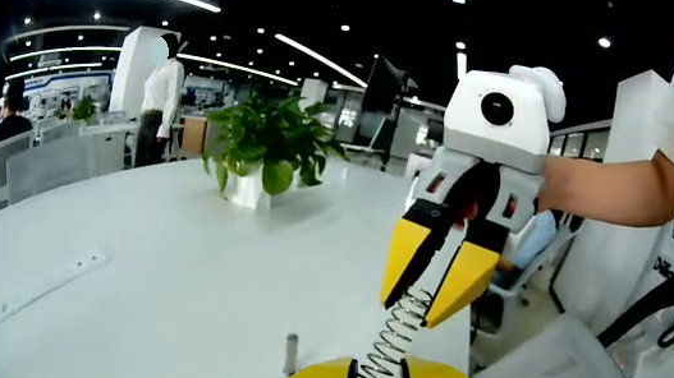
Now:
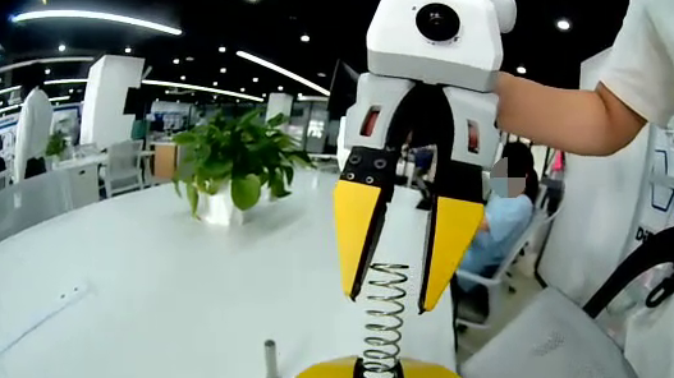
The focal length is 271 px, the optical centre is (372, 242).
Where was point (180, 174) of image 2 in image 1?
[211, 152]
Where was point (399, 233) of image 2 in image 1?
hidden
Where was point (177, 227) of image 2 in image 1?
[202, 205]
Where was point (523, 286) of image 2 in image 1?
[537, 300]
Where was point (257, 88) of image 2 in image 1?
[293, 72]
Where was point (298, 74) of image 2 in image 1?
[336, 63]
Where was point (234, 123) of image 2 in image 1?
[270, 106]
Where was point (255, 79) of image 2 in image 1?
[291, 63]
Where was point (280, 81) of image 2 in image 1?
[317, 67]
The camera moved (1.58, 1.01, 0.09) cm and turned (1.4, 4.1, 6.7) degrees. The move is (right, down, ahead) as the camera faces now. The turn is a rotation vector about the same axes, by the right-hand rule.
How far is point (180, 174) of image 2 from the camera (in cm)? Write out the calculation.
Same point in image 1: (211, 152)
Lens distortion: too large to triangulate
Depth by eye ≈ 57.5 cm
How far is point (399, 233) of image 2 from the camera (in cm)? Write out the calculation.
Same point in image 1: hidden, so can't triangulate
Depth by eye ≈ 80.5 cm
